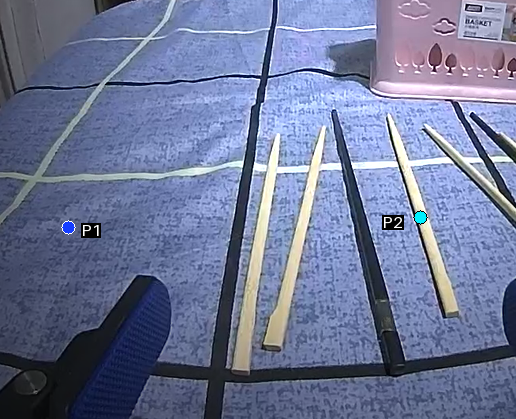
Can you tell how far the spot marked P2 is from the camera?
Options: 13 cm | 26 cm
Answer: 26 cm
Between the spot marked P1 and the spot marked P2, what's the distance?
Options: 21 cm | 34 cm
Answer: 21 cm
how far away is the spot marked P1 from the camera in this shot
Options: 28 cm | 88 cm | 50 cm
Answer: 28 cm
